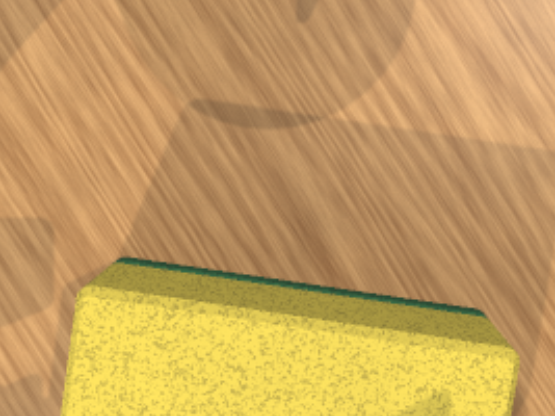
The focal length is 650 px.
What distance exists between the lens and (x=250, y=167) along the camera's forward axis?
0.181m

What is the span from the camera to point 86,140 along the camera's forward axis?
0.182m

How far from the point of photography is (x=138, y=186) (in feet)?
0.603

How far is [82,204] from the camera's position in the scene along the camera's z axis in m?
0.185

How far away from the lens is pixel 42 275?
0.189m

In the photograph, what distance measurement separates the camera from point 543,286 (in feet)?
0.600

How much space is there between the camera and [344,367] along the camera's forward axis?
6.12 inches

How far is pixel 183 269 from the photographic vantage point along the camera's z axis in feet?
0.596

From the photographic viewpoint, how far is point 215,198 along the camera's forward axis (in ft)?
0.601
